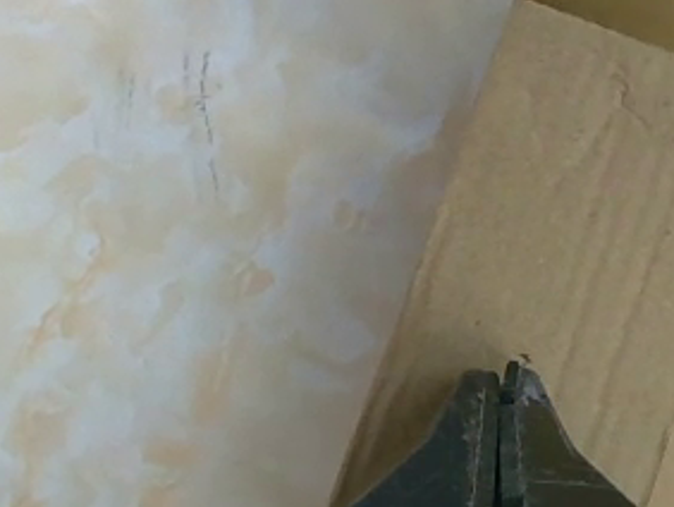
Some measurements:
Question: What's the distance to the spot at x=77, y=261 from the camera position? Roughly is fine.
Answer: 10 in

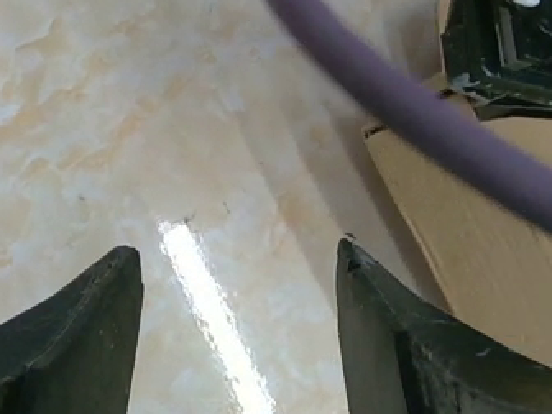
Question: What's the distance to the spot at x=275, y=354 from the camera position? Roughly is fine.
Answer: 13 in

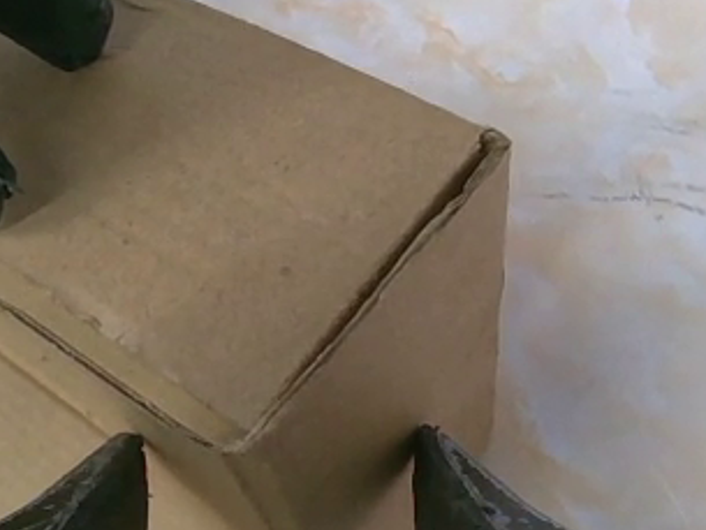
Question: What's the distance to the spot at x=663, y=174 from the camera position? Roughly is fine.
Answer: 8 in

